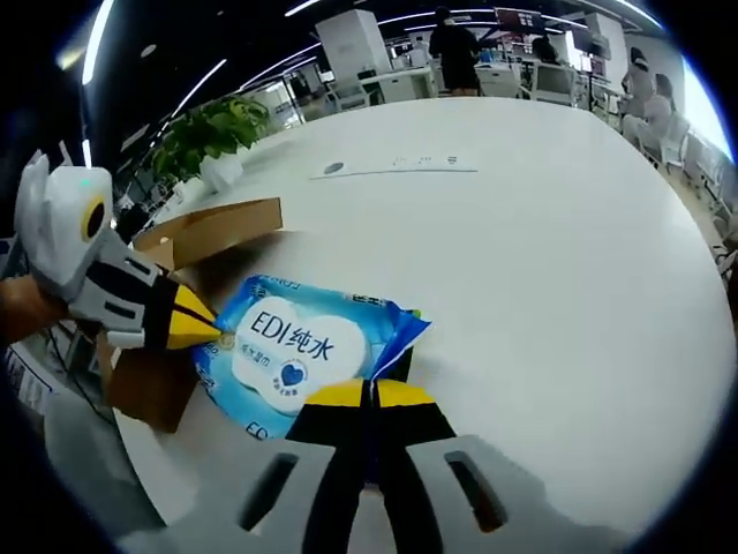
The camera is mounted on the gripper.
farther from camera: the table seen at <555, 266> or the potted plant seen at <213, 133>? The potted plant.
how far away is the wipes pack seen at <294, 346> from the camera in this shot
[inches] 5.8 in.
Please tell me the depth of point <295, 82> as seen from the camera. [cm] 436.0 cm.
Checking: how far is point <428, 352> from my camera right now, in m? 0.157 m.
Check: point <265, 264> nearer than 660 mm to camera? Yes.
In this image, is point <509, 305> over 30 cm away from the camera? No.
